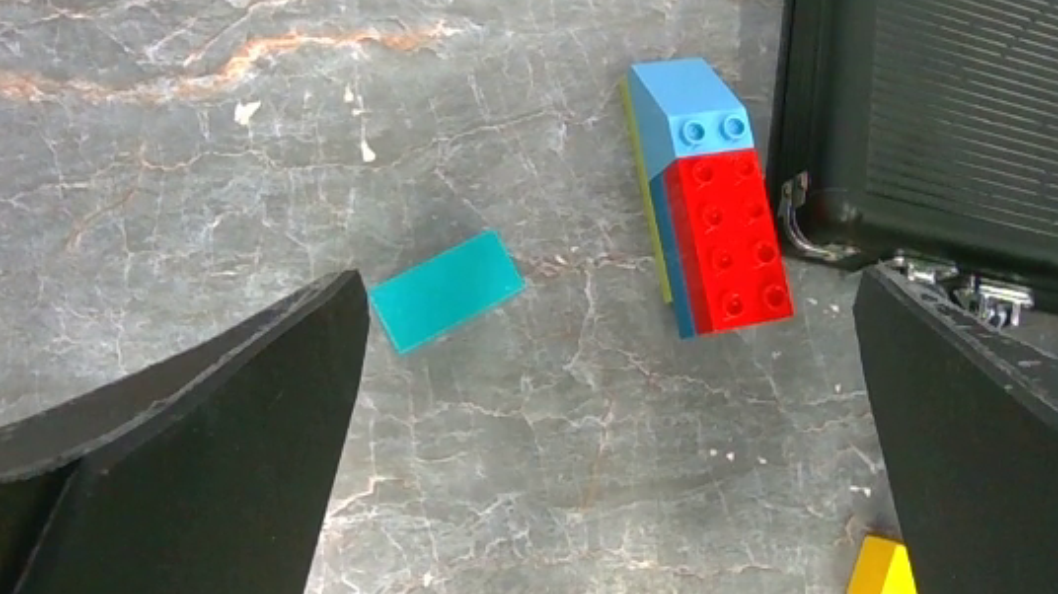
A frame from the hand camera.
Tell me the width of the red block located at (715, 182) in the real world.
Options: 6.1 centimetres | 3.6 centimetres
3.6 centimetres
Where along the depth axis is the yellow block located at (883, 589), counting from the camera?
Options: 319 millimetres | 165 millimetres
319 millimetres
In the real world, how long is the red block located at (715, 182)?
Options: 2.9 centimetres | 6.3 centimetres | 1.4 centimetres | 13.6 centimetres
6.3 centimetres
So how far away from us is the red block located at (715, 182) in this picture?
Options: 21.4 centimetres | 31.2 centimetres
31.2 centimetres
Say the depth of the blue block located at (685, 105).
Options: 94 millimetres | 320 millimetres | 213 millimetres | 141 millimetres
320 millimetres
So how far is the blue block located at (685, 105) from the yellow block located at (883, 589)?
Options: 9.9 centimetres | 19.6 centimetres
19.6 centimetres
